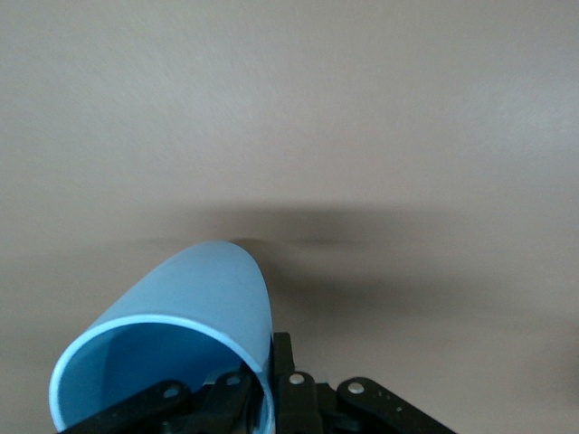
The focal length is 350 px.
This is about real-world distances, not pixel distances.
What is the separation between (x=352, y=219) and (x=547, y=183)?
0.531 ft

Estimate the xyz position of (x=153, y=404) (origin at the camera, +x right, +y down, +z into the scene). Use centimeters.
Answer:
(-4.1, 5.5, 10.3)

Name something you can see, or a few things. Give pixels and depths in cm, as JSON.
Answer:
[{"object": "blue cup", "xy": [173, 347], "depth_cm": 18.4}]

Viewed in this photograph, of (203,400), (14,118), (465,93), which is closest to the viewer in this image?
(203,400)

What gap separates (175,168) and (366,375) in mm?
227

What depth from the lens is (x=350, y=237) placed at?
26.8 centimetres

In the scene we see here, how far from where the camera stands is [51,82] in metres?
0.222

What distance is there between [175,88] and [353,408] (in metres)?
0.216

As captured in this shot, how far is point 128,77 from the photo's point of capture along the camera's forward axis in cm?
22.7

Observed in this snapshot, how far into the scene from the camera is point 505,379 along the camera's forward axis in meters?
0.313

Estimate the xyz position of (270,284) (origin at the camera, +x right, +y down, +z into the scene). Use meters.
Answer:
(-0.017, 0.048, 0.268)

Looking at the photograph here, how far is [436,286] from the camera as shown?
0.285m

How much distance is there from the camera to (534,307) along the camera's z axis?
0.987 feet

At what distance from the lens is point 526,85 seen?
0.849 ft

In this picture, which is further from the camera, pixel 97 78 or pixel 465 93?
pixel 465 93

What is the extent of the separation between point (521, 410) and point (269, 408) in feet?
1.038

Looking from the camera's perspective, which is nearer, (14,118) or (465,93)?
(14,118)

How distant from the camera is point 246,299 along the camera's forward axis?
0.489 ft
